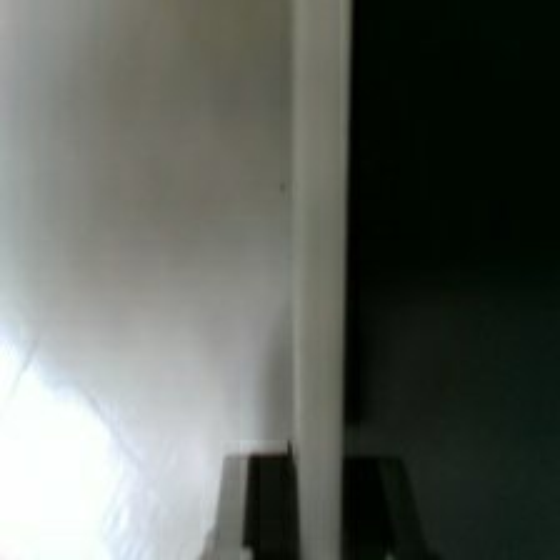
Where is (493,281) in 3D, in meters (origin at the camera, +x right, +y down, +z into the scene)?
(0.050, 0.001, 0.094)

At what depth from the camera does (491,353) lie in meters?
0.10

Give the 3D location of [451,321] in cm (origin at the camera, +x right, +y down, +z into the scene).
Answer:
(4.0, 0.6, 9.6)

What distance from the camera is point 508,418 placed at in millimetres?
100

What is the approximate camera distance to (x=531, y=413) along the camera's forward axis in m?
0.10

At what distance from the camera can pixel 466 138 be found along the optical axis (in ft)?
0.29

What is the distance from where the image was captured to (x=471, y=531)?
0.349ft

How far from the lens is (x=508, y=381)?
9.9 centimetres

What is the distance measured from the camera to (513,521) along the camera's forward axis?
10.6cm

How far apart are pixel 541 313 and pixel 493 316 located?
0.038 feet

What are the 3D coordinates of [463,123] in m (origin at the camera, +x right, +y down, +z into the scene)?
(0.039, -0.019, 0.087)

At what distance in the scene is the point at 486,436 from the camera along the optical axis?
0.332ft

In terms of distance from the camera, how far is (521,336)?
9.6 centimetres
